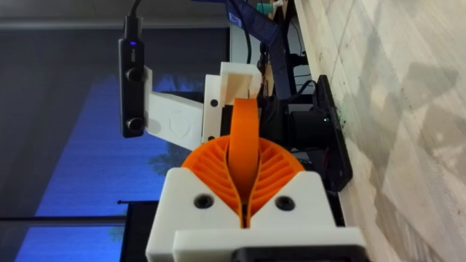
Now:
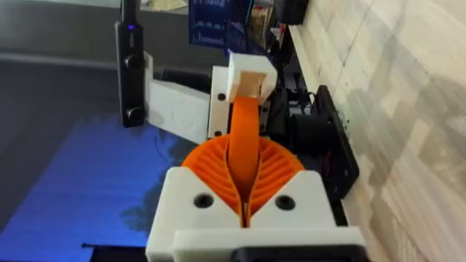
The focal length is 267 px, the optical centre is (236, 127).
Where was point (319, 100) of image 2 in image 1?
[319, 90]
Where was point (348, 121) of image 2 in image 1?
[344, 121]
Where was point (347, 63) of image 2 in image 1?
[345, 61]
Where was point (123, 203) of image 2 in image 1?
[148, 162]
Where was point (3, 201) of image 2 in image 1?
[43, 167]
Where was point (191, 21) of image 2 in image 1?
out of view
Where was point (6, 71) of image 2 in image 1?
[16, 42]
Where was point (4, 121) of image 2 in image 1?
[26, 93]
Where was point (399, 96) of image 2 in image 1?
[387, 117]
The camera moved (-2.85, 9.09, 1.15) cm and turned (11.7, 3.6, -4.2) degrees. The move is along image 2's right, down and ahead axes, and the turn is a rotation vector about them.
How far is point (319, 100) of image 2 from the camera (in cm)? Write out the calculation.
Same point in image 1: (319, 90)
Lens distortion: small
With the camera's turn undone = (319, 90) rotated by (-11.7, -3.6, 4.2) degrees = (301, 150)
Shift in y = 150 − 100 = 50 px
Pixels from centre = 150 − 127 = 23 px
Depth = (focal length × move down − pixels from centre × move ahead) ÷ shift = (267 × 9.09 − 23 × 1.15) ÷ 50 = (2427.03 − 26.45) ÷ 50 = 2400.58 ÷ 50 = 48.0 cm
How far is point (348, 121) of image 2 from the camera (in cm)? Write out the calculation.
Same point in image 1: (344, 121)
Lens distortion: small
With the camera's turn undone = (344, 121) rotated by (-11.7, -3.6, 4.2) degrees = (325, 183)
Shift in y = 183 − 121 = 62 px
Pixels from centre = 183 − 127 = 56 px
Depth = (focal length × move down − pixels from centre × move ahead) ÷ shift = (267 × 9.09 − 56 × 1.15) ÷ 62 = (2427.03 − 64.4) ÷ 62 = 2362.63 ÷ 62 = 38.1 cm
